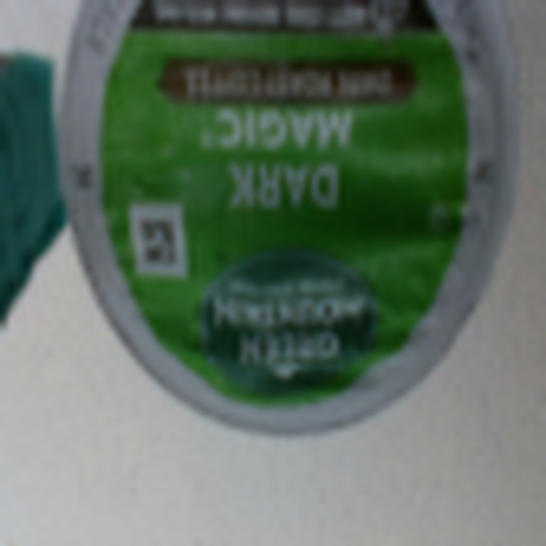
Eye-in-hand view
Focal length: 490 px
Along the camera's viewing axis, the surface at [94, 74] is 8.6 cm out.
